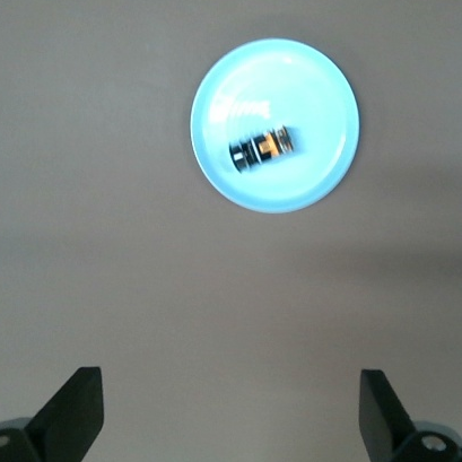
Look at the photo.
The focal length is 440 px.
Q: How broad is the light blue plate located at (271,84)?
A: About 18.4 cm
